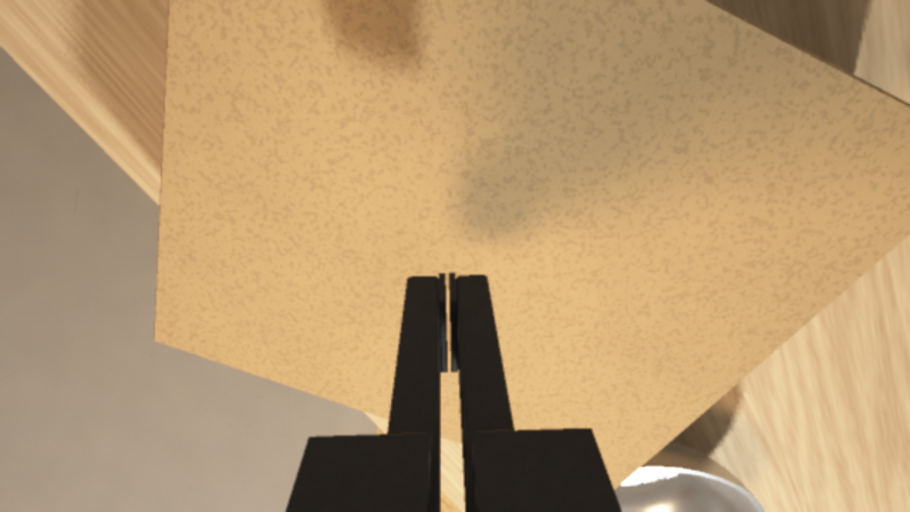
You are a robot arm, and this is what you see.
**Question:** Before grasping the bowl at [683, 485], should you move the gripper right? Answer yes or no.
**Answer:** Yes.

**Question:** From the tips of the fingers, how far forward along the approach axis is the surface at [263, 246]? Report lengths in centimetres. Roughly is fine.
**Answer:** 5 centimetres.

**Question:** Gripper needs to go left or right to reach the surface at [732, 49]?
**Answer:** Right.

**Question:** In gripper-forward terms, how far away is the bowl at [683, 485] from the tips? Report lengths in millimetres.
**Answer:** 103 millimetres.

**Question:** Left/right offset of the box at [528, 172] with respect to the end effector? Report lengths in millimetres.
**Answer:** Right: 27 millimetres.

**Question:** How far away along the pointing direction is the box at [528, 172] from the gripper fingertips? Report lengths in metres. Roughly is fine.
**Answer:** 0.04 metres.

